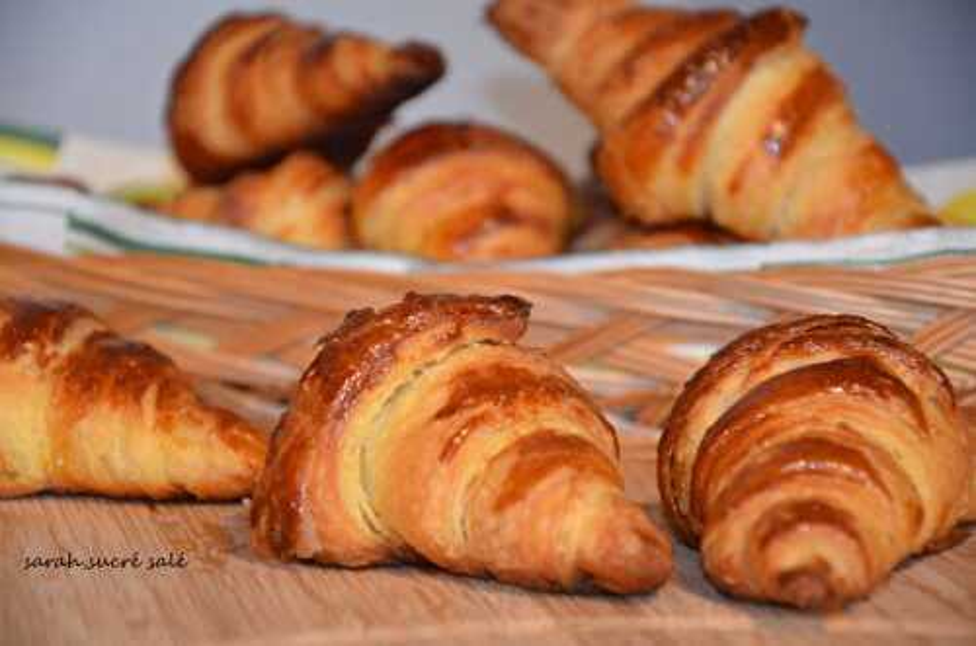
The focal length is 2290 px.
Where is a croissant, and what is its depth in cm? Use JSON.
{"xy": [451, 455], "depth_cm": 47.6}
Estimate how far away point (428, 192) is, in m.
0.66
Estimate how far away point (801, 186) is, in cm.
62.2
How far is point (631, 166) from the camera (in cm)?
64.3
